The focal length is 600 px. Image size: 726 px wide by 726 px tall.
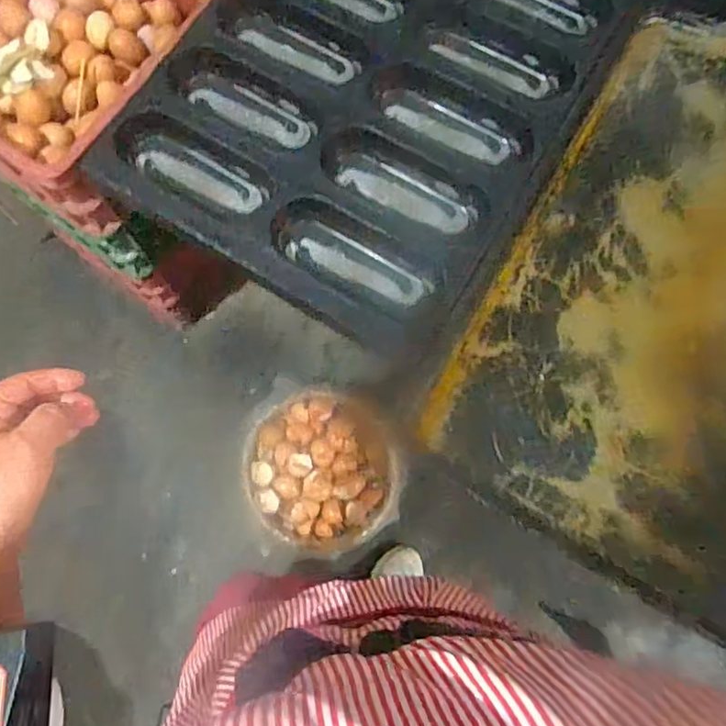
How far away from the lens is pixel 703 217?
62.8cm

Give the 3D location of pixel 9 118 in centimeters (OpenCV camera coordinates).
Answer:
(-46.6, -32.1, 74.0)

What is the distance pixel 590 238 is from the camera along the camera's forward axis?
0.64m

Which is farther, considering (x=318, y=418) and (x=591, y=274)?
(x=318, y=418)

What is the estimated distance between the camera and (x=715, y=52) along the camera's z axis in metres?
0.67

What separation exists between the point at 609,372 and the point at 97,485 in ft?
3.66

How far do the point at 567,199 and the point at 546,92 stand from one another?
4.94 inches

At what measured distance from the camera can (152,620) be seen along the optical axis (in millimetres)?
1232

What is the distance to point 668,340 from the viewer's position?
0.60m

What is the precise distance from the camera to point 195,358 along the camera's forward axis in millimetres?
1366

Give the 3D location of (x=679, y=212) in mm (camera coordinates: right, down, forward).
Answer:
(320, -155, 635)

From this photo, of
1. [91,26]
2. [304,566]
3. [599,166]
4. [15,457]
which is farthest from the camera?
[304,566]

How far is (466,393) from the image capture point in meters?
0.60

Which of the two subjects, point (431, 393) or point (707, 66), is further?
point (707, 66)

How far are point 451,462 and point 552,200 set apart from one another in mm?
296

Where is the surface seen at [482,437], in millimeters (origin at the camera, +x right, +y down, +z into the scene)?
(111, 69, 591)

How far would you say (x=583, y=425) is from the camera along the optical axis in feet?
1.94

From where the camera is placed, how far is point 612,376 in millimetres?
599

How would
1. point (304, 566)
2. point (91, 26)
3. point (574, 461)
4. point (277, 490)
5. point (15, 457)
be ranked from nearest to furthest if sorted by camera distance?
1. point (15, 457)
2. point (574, 461)
3. point (91, 26)
4. point (277, 490)
5. point (304, 566)

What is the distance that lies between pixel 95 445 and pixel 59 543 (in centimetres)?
21.7

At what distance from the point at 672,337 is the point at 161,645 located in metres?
1.10

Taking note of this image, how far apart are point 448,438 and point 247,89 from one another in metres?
0.43
